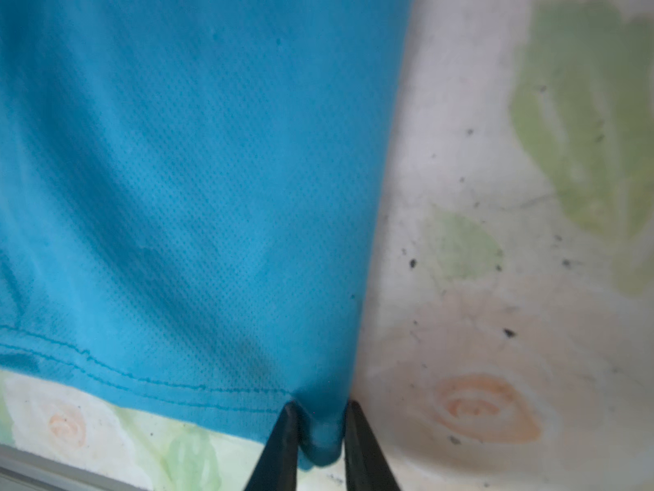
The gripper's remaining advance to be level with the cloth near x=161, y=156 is 0.8 in.
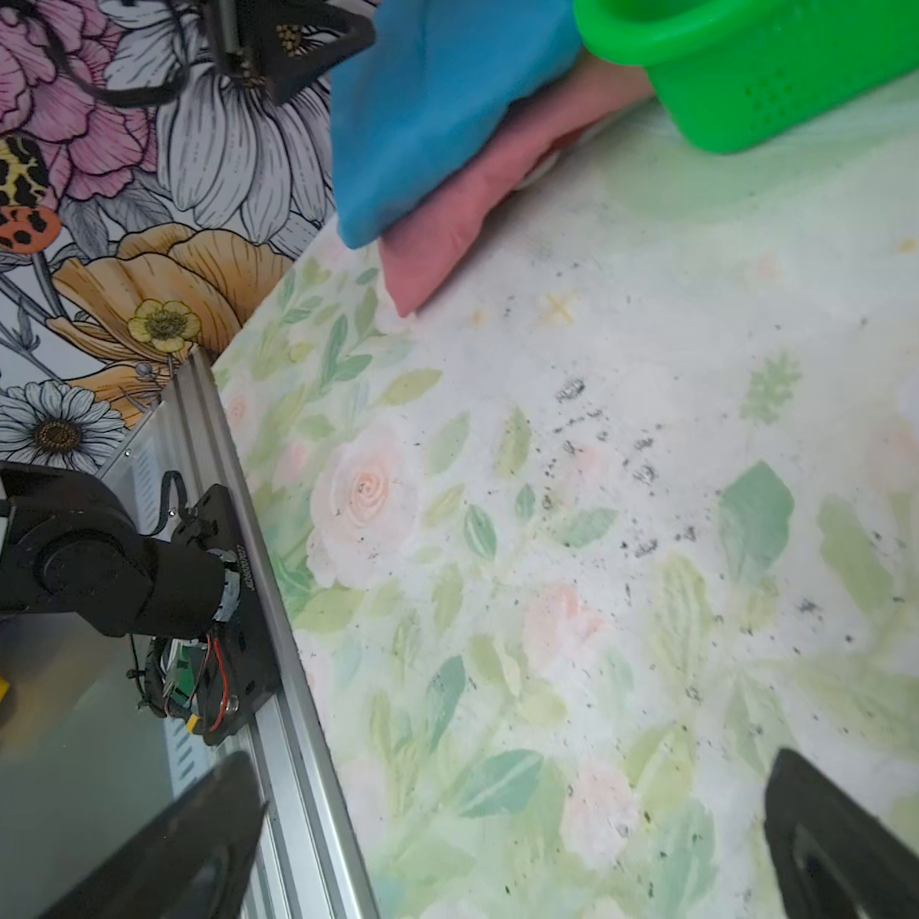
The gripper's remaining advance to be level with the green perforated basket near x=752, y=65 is 9.2 in.
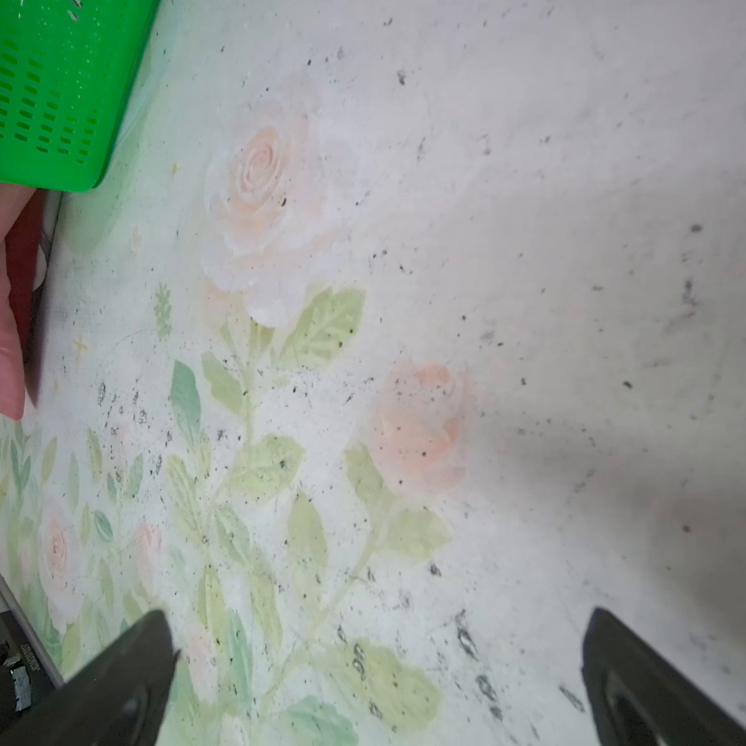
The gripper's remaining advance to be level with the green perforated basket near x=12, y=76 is 9.5 in.
